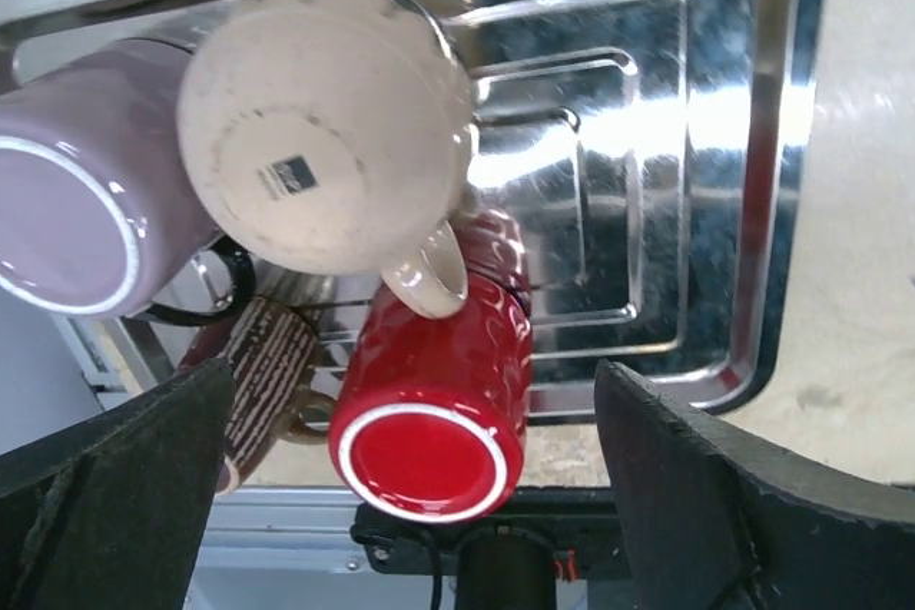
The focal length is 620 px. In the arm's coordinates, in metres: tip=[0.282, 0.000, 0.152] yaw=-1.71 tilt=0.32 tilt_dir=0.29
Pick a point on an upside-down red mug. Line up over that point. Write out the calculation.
Upside-down red mug: pixel (431, 410)
Where the gripper would land: (471, 158)
Error right in the image ≈ -0.004 m
Error up in the image ≈ -0.069 m
Image right, in the arm's axes = (cos(yaw), sin(yaw)) = (cos(-1.71), sin(-1.71)) = (-0.139, -0.990)
Image up, in the arm's axes = (-sin(yaw), cos(yaw)) = (0.990, -0.139)
Move = error right × image right + error up × image up = -0.004 × (-0.139, -0.990) + (-0.069) × (0.990, -0.139) = (-0.068, 0.014) m
New position = tip + move = (0.282, 0.000) + (-0.068, 0.014) = (0.214, 0.014) m
Length of the move = √((-0.068)² + 0.014²) = 0.069 m
Lined up to begin with (within 0.02 m)? 0.069 ≥ 0.02, so no
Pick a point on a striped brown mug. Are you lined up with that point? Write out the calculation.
Striped brown mug: pixel (267, 367)
Where the gripper would land: (471, 158)
Error right in the image ≈ -0.092 m
Error up in the image ≈ -0.096 m
Image right, in the arm's axes = (cos(yaw), sin(yaw)) = (cos(-1.71), sin(-1.71)) = (-0.139, -0.990)
Image up, in the arm's axes = (-sin(yaw), cos(yaw)) = (0.990, -0.139)
Move = error right × image right + error up × image up = -0.092 × (-0.139, -0.990) + (-0.096) × (0.990, -0.139) = (-0.082, 0.104) m
New position = tip + move = (0.282, 0.000) + (-0.082, 0.104) = (0.200, 0.104) m
Length of the move = √((-0.082)² + 0.104²) = 0.132 m
Lined up (within 0.02 m)? 0.132 ≥ 0.02, so no
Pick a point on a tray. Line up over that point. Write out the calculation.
Tray: pixel (775, 138)
Where the gripper would land: (471, 158)
Error right in the image ≈ 0.123 m
Error up in the image ≈ 0.017 m
Image right, in the arm's axes = (cos(yaw), sin(yaw)) = (cos(-1.71), sin(-1.71)) = (-0.139, -0.990)
Image up, in the arm's axes = (-sin(yaw), cos(yaw)) = (0.990, -0.139)
Move = error right × image right + error up × image up = 0.123 × (-0.139, -0.990) + 0.017 × (0.990, -0.139) = (0.000, -0.124) m
New position = tip + move = (0.282, 0.000) + (0.000, -0.124) = (0.282, -0.124) m
Length of the move = √(0.000² + (-0.124)²) = 0.124 m
Lined up to begin with (within 0.02 m)? 0.124 ≥ 0.02, so no
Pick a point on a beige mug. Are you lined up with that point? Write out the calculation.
Beige mug: pixel (324, 123)
Where the gripper would land: (471, 158)
Error right in the image ≈ -0.033 m
Error up in the image ≈ 0.043 m
Image right, in the arm's axes = (cos(yaw), sin(yaw)) = (cos(-1.71), sin(-1.71)) = (-0.139, -0.990)
Image up, in the arm's axes = (-sin(yaw), cos(yaw)) = (0.990, -0.139)
Move = error right × image right + error up × image up = -0.033 × (-0.139, -0.990) + 0.043 × (0.990, -0.139) = (0.047, 0.027) m
New position = tip + move = (0.282, 0.000) + (0.047, 0.027) = (0.329, 0.027) m
Length of the move = √(0.047² + 0.027²) = 0.054 m
Lined up (within 0.02 m)? 0.054 ≥ 0.02, so no
